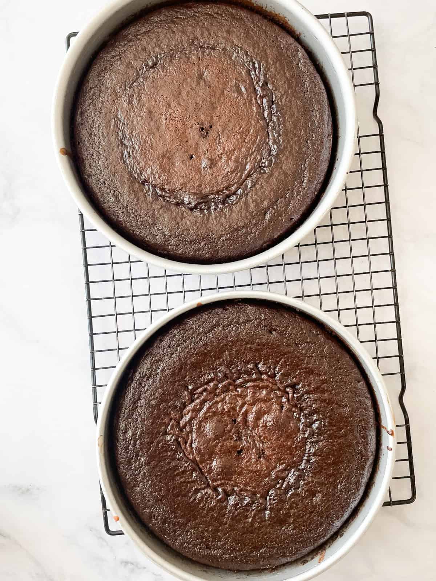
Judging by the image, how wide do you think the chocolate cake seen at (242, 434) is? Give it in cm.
19.8 centimetres
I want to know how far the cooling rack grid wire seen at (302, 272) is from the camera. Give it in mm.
650 millimetres
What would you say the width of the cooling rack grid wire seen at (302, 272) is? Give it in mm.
291 millimetres
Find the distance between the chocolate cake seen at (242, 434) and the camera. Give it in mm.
574 millimetres
